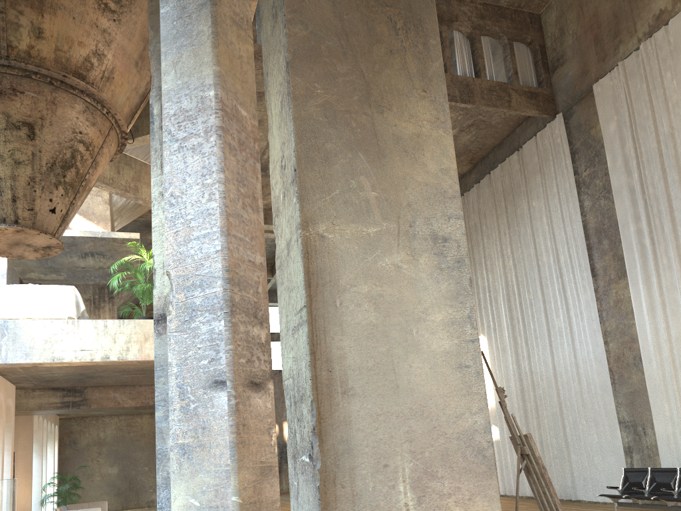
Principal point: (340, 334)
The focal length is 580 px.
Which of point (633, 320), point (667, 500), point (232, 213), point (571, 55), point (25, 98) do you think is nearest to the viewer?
point (232, 213)

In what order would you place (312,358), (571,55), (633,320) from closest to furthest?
(312,358)
(633,320)
(571,55)

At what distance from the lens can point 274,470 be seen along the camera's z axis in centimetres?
242

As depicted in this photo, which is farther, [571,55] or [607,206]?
[571,55]

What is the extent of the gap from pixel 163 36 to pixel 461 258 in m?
2.05

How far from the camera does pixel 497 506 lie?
11.0 feet

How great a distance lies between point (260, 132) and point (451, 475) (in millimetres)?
12707

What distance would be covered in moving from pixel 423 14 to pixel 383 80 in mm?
657

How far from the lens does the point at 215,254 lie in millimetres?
2373

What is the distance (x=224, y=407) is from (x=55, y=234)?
4100 millimetres

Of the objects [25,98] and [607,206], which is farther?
[607,206]

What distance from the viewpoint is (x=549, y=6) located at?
45.5ft

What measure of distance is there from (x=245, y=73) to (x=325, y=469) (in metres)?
2.00

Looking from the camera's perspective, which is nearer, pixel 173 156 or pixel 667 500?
pixel 173 156

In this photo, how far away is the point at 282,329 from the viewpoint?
3728 mm

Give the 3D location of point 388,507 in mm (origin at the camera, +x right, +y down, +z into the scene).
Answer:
(256, 930, 3147)

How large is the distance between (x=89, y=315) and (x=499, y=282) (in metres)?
15.1

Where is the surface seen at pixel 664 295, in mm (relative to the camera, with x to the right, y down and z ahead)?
(5975, -729, 10794)

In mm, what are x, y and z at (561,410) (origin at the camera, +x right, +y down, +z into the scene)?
(5061, 1730, 13376)

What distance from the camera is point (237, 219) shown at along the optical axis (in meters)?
2.48

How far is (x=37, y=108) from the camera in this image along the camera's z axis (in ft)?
16.5

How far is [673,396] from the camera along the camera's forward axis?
35.1ft

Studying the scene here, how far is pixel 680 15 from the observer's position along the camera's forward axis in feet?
34.1
